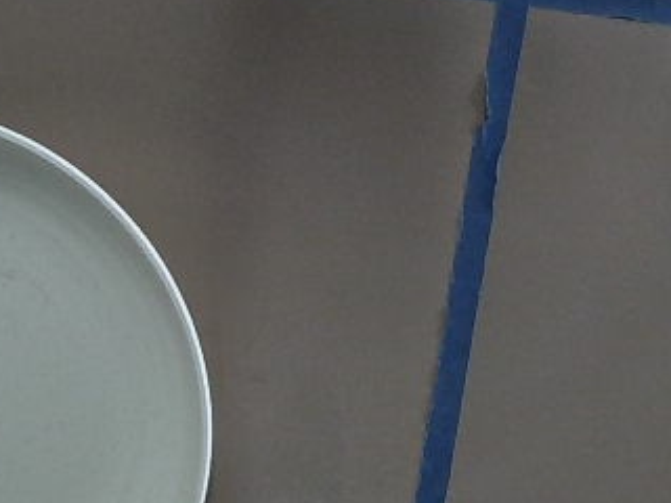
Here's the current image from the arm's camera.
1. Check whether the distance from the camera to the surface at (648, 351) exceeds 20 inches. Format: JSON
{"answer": false}
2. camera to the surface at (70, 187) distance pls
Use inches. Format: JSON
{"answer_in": 12.0}
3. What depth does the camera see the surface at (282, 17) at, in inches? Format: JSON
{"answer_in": 12.2}
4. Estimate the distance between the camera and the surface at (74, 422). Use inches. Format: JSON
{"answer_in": 12.9}
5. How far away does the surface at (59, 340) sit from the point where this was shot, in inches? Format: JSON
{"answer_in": 12.7}
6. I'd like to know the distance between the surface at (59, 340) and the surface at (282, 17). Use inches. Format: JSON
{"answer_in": 5.1}
